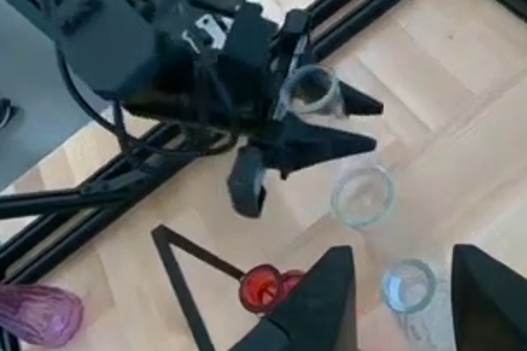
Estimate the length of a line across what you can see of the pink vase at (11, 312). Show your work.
Physical size ≈ 5.0 cm
Opposite edges: (9, 331), (16, 285)
Size in pixels = √((16 - 9)² + (331 - 285)²) = 47 px
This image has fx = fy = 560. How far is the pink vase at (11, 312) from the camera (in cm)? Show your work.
Distance = focal length × physical size / size in pixels = 560 × 5.0 / 47 = 59.6 cm
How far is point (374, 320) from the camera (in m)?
0.489
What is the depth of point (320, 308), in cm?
7.9
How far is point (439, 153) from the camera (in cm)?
53.9
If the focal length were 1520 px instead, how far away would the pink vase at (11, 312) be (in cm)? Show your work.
Distance = focal length × physical size / size in pixels = 1520 × 5.0 / 47 = 161.7 cm
